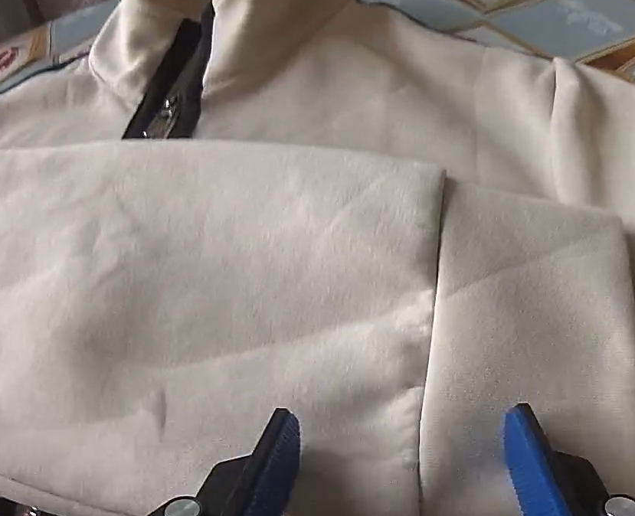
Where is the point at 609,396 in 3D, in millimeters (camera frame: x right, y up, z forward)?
(87, -41, 118)

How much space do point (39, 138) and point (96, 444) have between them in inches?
8.23

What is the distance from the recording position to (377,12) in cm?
24.4

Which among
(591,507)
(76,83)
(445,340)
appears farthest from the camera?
(76,83)

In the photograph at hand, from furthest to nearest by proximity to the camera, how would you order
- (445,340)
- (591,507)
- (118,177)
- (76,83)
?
(76,83)
(118,177)
(445,340)
(591,507)

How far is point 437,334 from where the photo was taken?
0.436ft

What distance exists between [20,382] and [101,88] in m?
0.194

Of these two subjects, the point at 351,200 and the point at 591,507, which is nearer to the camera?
the point at 591,507

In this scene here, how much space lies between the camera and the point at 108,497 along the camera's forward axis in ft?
0.389

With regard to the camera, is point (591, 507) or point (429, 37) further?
point (429, 37)

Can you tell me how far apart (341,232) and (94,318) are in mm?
91

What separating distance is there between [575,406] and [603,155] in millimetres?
129

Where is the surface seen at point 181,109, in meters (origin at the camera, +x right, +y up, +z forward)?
(-0.074, 0.079, 0.236)

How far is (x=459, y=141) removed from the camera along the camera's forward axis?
0.200 meters

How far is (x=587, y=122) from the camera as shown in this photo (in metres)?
0.191

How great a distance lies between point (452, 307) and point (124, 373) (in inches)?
4.24

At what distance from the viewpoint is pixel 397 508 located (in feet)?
0.366

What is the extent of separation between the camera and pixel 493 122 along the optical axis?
204mm

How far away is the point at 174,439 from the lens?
129mm

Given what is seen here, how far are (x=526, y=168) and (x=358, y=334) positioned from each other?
0.113 metres

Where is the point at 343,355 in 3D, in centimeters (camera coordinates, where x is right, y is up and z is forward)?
(0.7, -2.8, 13.6)

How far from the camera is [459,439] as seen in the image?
117 mm

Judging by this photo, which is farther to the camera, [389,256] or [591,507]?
[389,256]
